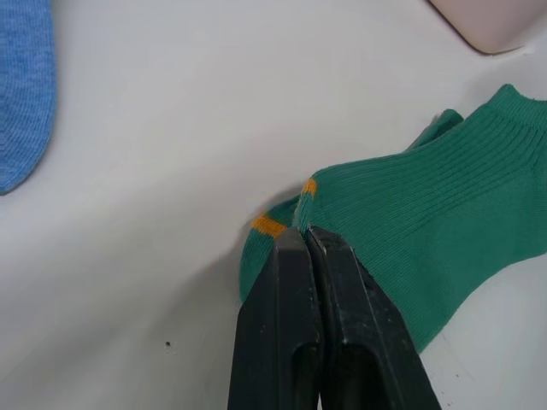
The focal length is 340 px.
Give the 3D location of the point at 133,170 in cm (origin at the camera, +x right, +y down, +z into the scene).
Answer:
(-5.6, -1.3, 13.1)

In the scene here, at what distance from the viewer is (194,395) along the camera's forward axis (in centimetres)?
10.3

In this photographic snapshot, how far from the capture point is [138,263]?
0.115 meters

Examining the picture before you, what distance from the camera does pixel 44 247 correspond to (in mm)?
107

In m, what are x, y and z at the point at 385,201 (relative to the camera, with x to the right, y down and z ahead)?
(0.049, -0.001, 0.149)

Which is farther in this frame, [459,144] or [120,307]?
[459,144]

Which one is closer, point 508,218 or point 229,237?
point 229,237

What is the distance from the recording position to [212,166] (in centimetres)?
14.5

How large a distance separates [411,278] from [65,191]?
0.456ft

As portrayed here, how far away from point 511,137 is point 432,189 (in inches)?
2.27

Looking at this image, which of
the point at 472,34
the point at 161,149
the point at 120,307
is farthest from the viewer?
the point at 472,34

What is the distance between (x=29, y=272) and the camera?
10.2 cm

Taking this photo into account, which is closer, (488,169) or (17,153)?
(17,153)

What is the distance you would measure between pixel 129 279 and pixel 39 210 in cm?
3.9

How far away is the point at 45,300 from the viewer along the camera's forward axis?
10.0cm

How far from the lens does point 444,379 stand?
0.470 ft

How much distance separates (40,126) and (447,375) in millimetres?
191

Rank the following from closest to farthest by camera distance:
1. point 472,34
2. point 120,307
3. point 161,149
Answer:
point 120,307 < point 161,149 < point 472,34

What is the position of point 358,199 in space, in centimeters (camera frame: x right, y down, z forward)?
(3.5, -0.2, 14.2)

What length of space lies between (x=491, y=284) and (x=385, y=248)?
0.085 m

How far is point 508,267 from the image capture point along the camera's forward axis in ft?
0.636

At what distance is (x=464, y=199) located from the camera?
0.546 ft
